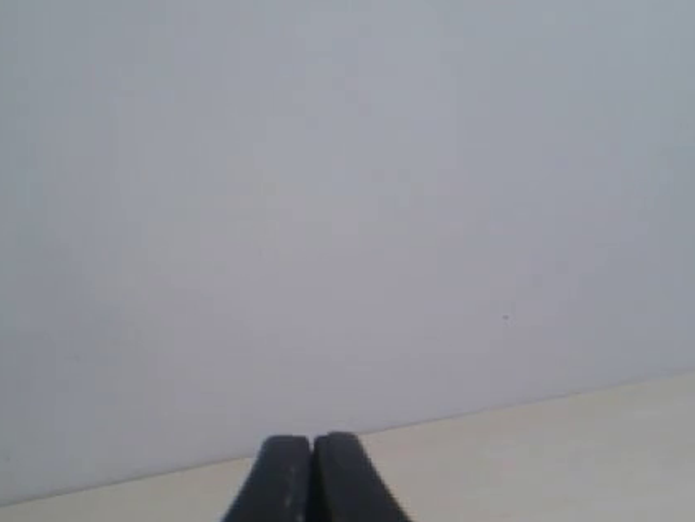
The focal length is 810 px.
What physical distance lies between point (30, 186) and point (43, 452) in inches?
9.32

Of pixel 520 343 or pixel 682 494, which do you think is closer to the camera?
pixel 682 494

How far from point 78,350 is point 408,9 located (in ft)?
1.231

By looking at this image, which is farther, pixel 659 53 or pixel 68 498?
pixel 68 498

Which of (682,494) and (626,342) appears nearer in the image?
(682,494)

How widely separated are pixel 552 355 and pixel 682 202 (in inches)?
6.09

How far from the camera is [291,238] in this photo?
2.092 feet

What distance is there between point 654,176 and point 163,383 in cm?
42.3

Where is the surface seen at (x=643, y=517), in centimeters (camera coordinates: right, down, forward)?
(18.6, 16.2, 52.4)

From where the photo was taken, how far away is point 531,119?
0.610m

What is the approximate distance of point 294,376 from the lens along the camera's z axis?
0.681 m

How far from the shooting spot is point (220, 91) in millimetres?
593

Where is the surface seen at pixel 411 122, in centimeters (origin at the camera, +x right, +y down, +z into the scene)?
(4.7, -10.3, 60.6)

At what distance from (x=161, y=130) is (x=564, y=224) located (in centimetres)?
31.7

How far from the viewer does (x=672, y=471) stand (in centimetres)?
56.4

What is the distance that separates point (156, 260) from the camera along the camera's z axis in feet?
2.096

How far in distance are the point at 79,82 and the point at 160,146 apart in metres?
0.073

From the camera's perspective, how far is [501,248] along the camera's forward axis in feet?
2.113

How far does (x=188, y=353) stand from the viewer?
0.667 meters

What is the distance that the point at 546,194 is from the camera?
0.631m

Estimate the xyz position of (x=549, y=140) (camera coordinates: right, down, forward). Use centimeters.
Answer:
(15.0, -9.0, 61.7)
